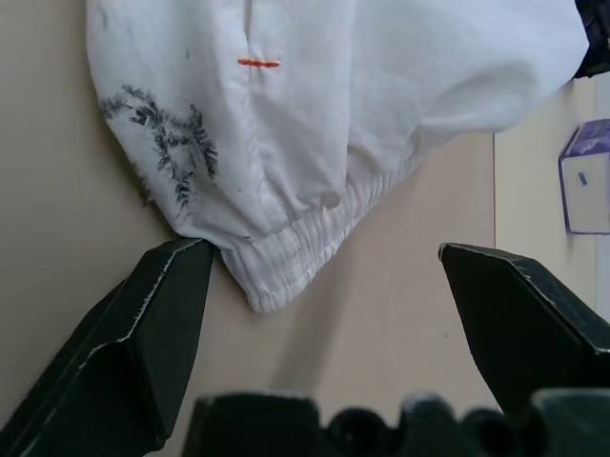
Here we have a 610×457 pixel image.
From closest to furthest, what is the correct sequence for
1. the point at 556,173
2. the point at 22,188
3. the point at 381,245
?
the point at 22,188 < the point at 381,245 < the point at 556,173

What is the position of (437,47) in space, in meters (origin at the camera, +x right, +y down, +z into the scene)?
(0.033, -0.043, 0.091)

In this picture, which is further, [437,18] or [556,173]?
[556,173]

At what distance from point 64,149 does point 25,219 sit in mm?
16

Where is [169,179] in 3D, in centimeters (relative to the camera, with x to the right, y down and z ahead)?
(-3.0, -1.0, 8.4)

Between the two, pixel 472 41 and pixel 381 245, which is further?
pixel 381 245

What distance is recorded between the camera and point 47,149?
0.074 metres

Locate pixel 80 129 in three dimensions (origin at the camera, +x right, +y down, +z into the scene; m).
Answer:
(-0.046, -0.020, 0.078)

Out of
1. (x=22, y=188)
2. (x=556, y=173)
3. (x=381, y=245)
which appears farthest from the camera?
(x=556, y=173)

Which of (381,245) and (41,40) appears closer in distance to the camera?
(41,40)

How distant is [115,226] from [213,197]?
0.079ft

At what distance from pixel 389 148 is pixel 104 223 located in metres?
0.072

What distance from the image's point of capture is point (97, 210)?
8.2cm

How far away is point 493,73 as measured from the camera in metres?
0.100

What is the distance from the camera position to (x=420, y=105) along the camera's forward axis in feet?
0.313

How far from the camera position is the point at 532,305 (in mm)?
66

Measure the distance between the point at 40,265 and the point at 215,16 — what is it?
0.060 metres

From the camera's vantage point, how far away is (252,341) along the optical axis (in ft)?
0.387

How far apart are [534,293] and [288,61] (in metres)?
0.064

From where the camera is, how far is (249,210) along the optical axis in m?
0.085

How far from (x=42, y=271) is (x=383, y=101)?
3.33 inches

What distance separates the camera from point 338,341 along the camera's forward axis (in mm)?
145

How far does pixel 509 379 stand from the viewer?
7.4 centimetres
